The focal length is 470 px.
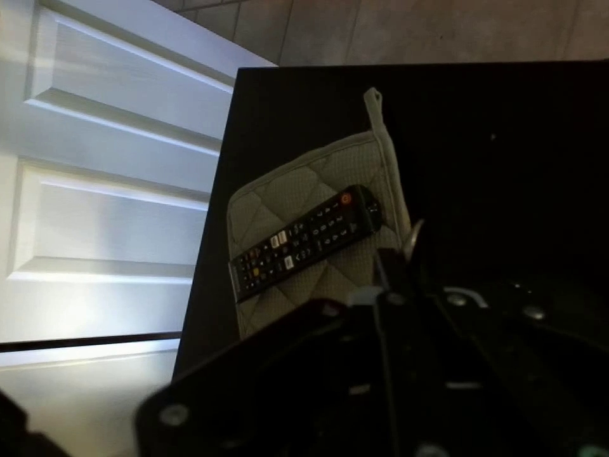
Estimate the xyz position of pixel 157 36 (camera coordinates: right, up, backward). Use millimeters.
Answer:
(-356, 465, -1136)

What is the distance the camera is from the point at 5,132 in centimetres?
87.6

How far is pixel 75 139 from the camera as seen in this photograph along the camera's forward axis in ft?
3.18

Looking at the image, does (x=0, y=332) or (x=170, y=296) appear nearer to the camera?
(x=0, y=332)

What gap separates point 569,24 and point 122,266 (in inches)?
44.26

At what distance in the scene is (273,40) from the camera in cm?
176.9

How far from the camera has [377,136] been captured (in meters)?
0.39

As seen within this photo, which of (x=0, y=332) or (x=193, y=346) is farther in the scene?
(x=0, y=332)

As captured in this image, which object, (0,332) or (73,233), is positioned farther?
(73,233)

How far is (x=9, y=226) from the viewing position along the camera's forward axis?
33.99 inches

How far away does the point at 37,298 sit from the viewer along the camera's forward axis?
878 mm

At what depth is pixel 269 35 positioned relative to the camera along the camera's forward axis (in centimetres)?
179.2

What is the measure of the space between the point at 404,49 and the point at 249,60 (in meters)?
0.45

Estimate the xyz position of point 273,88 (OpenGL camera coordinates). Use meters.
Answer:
(-0.034, 0.151, -0.504)

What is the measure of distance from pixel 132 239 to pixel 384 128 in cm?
78.7

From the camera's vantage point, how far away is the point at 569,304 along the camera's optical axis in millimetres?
290

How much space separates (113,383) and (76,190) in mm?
405
